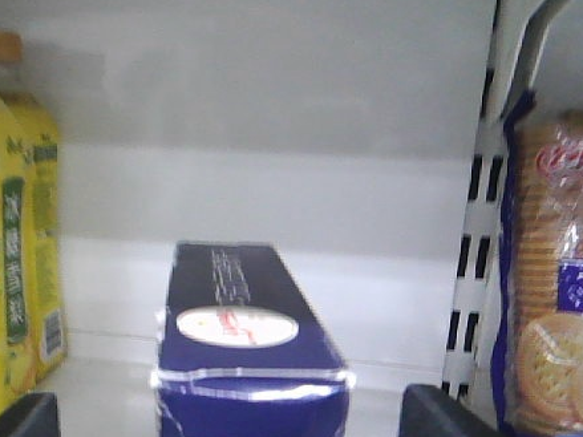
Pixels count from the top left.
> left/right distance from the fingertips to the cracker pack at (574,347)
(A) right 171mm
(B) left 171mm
A
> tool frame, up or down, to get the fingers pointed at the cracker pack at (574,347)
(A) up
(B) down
B
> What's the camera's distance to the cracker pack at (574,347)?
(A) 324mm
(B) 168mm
A
